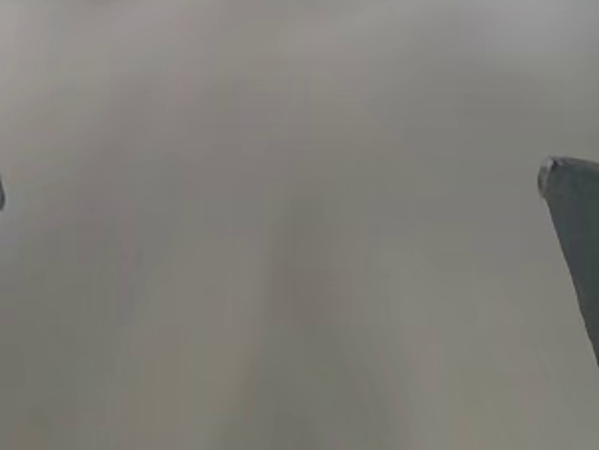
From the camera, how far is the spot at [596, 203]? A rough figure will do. about 4 inches
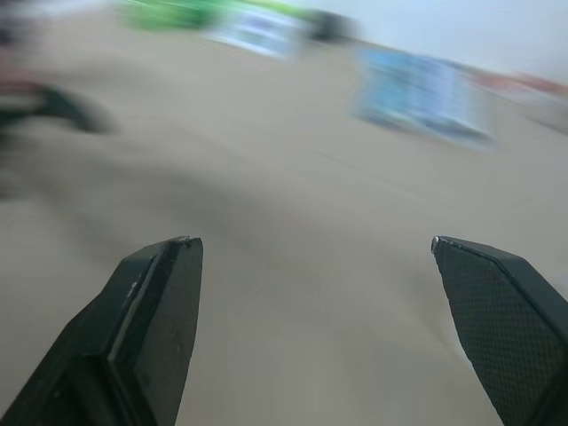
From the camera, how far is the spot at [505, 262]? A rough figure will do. about 3 inches
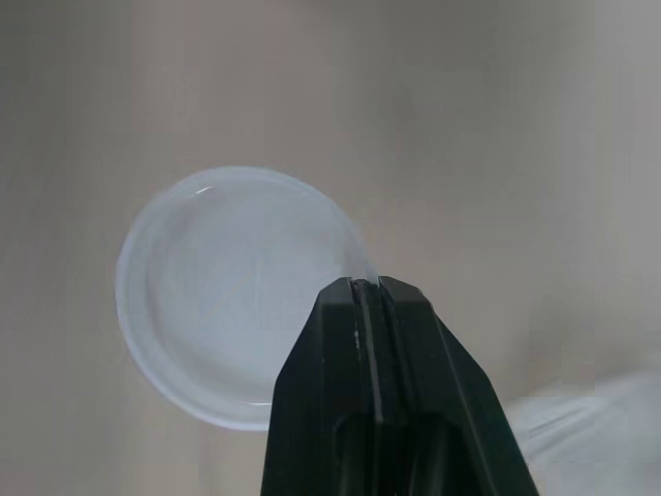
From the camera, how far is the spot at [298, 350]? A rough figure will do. about 3 inches
